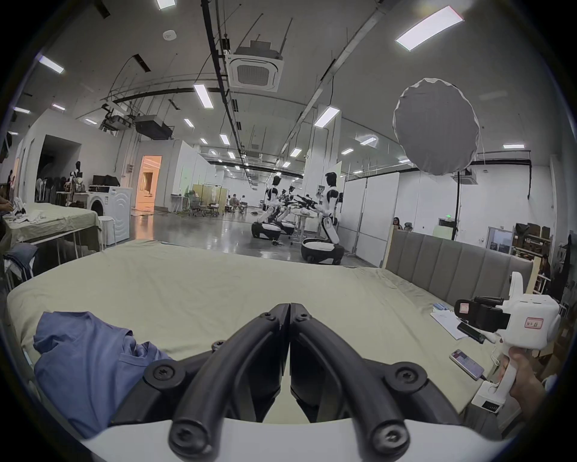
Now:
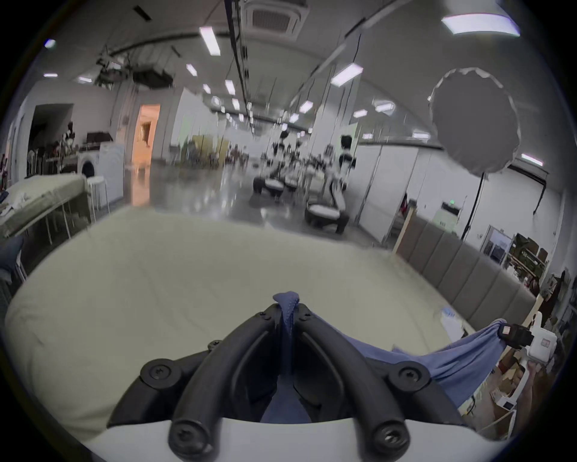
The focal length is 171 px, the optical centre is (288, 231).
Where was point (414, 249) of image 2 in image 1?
[400, 260]
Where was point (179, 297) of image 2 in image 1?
[179, 296]
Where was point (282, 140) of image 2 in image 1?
[275, 186]
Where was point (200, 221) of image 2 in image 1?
[200, 252]
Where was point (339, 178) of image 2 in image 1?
[328, 213]
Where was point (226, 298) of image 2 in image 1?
[217, 299]
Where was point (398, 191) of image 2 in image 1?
[388, 217]
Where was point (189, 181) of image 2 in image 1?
[191, 229]
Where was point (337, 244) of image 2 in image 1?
[326, 265]
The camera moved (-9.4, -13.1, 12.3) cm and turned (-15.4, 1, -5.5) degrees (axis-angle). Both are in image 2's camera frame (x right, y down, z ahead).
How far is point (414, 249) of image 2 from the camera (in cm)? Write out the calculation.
Match in image 1: (400, 260)
Lens distortion: too large to triangulate
Depth by eye ≈ 101.8 cm
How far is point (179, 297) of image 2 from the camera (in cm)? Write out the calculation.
Match in image 1: (179, 296)
Lens distortion: too large to triangulate
Depth by eye ≈ 39.1 cm
